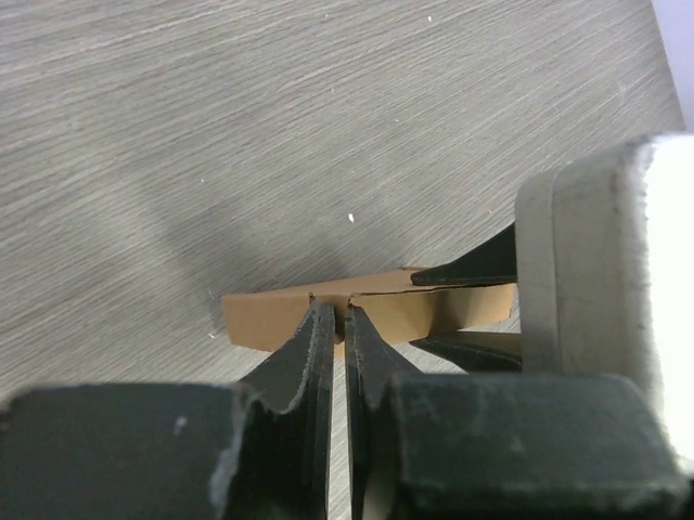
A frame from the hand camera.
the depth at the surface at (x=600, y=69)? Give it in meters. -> The depth is 0.444 m.
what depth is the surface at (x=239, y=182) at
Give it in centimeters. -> About 24.3 cm from the camera.
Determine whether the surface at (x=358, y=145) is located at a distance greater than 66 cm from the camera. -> No.
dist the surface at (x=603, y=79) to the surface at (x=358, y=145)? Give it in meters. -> Roughly 0.329 m in a straight line.
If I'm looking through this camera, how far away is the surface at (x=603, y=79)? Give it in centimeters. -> Close to 44.5 cm.
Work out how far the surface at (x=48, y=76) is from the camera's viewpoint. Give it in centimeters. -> Roughly 19.8 cm from the viewpoint.
